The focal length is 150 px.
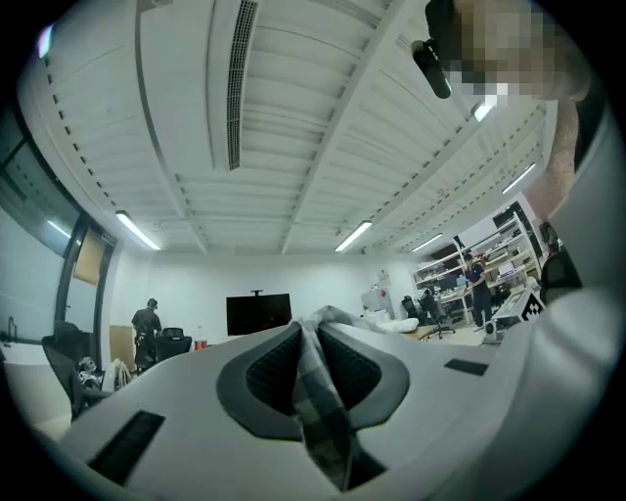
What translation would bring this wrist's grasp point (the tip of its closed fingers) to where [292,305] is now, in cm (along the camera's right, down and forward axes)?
(-41.8, 128.8, 313.6)

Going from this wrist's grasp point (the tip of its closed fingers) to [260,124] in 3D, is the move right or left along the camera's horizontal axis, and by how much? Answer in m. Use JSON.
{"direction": "left", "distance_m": 0.504}

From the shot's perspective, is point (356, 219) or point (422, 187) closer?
point (422, 187)

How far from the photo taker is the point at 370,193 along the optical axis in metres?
2.416

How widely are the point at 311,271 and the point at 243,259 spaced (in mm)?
1738

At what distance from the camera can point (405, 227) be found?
4004 millimetres

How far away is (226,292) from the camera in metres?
2.863

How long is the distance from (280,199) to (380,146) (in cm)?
161.1

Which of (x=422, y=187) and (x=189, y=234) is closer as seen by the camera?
(x=422, y=187)

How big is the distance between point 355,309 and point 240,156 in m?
4.066

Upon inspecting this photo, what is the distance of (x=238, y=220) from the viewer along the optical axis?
8.291ft

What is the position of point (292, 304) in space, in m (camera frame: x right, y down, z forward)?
(-0.411, 1.322, 3.257)

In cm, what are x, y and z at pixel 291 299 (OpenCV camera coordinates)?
(-43.8, 121.9, 330.4)

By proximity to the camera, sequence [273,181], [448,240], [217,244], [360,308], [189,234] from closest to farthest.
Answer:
[273,181] < [189,234] < [217,244] < [360,308] < [448,240]

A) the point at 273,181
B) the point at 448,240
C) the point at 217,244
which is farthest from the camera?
the point at 448,240

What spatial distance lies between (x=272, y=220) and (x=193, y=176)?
4.772 feet

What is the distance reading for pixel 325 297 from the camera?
3.602 m

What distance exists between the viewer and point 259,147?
4.600ft

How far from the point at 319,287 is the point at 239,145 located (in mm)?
3347

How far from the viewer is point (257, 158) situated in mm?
1521

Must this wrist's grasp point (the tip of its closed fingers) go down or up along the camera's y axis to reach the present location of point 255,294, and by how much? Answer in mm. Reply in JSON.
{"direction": "down", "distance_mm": 886}

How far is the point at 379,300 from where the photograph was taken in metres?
3.506

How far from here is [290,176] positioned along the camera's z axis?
1875 millimetres

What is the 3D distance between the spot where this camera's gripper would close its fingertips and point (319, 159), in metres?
1.808

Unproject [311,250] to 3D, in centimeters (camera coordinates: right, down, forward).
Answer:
(2.0, 9.6, 412.0)

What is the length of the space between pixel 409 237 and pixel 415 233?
263 millimetres

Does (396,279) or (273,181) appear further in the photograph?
(396,279)
